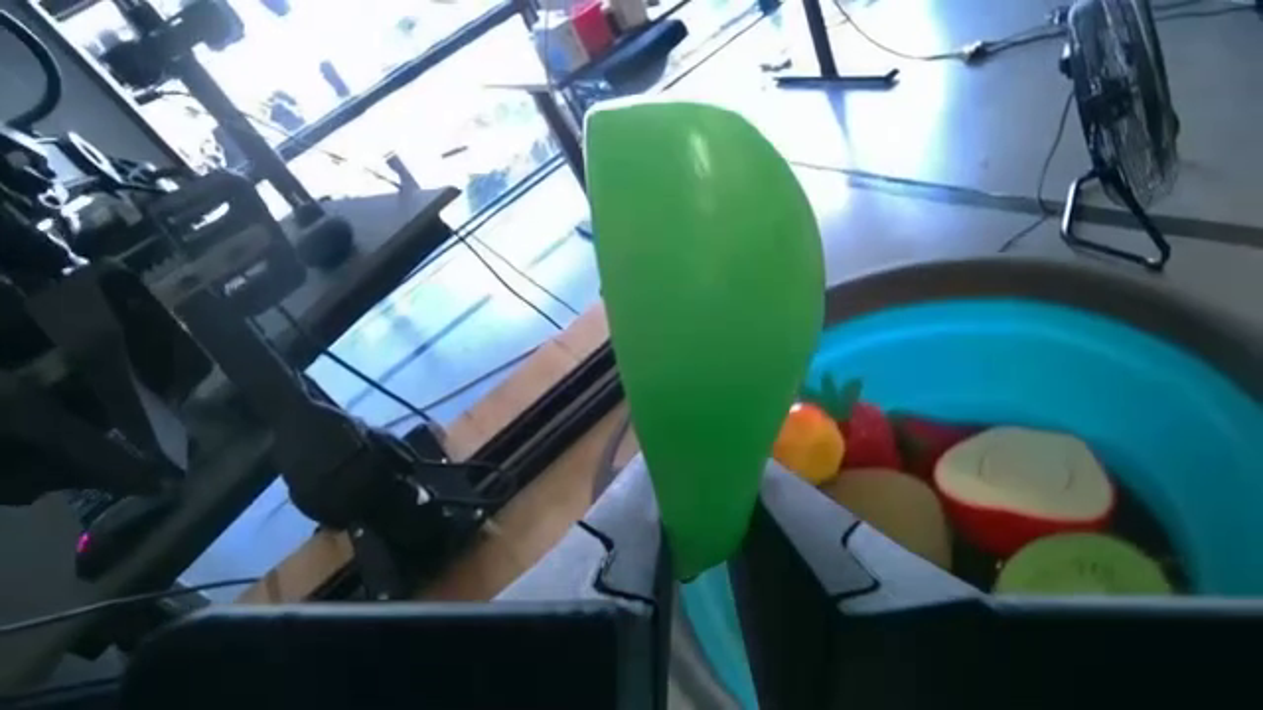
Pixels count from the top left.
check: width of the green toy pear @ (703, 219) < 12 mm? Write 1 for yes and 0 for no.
0

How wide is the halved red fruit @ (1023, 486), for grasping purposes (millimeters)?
Roughly 51 mm.

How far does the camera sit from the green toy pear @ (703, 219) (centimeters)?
Roughly 6.0 cm.

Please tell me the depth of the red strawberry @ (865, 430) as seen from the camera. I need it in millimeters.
Roughly 248 mm.

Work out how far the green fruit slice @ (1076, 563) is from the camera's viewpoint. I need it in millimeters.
Roughly 192 mm.

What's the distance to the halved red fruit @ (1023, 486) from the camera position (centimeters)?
Roughly 22.0 cm.

